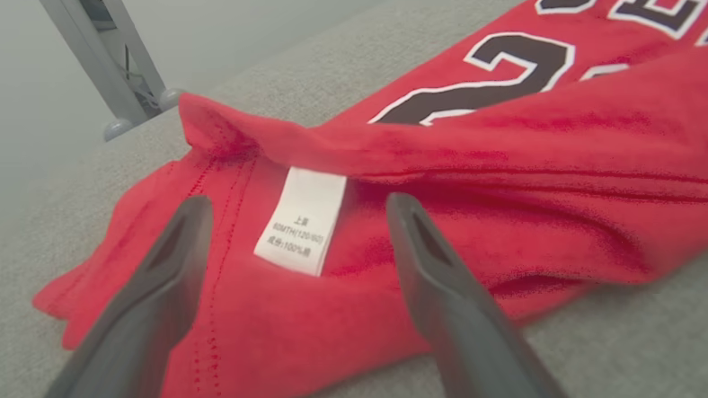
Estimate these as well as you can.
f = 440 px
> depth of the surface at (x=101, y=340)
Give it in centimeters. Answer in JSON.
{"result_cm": 6.5}
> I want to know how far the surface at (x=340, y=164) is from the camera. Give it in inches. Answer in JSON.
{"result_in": 5.3}
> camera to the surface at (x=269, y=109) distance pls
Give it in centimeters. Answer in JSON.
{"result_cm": 23.7}
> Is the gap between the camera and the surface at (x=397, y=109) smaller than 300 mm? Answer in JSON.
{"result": true}
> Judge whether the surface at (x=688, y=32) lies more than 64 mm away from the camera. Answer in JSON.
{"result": true}
